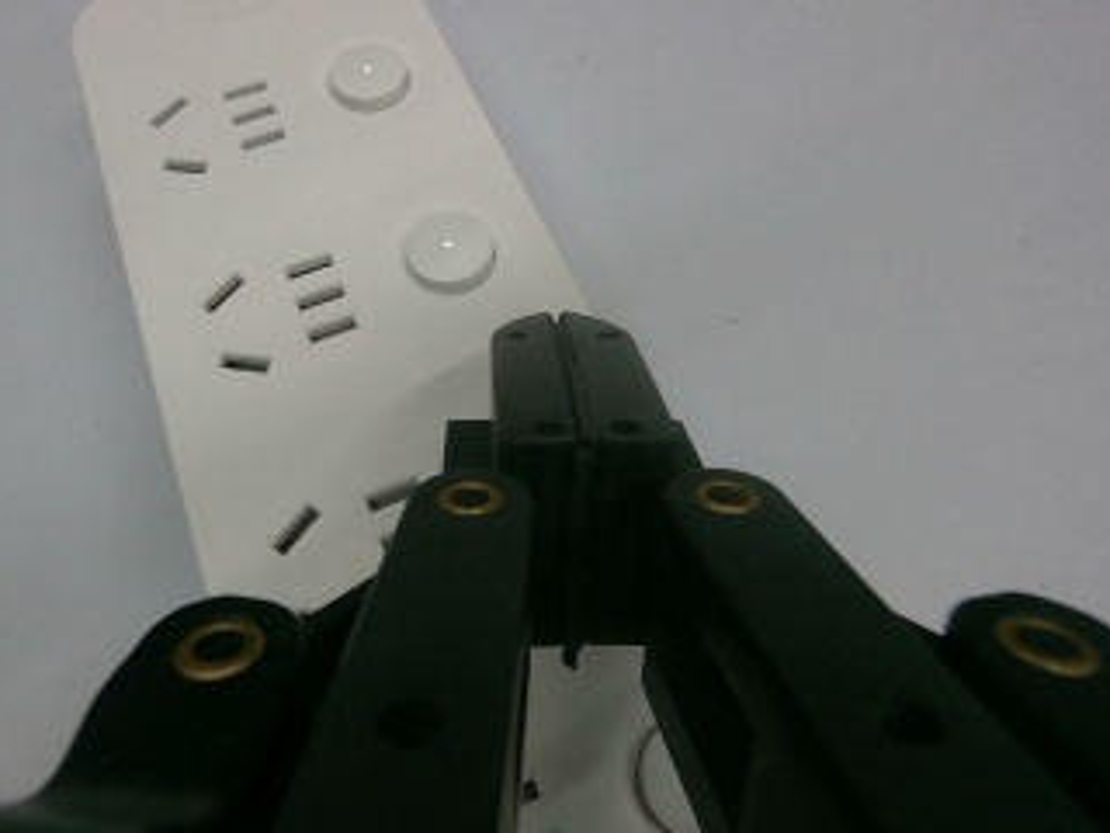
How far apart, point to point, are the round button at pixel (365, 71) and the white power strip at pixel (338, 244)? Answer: 37 mm
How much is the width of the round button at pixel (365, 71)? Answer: 14 mm
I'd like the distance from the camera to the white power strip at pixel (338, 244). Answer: 123 mm
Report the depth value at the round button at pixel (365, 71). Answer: 136 mm
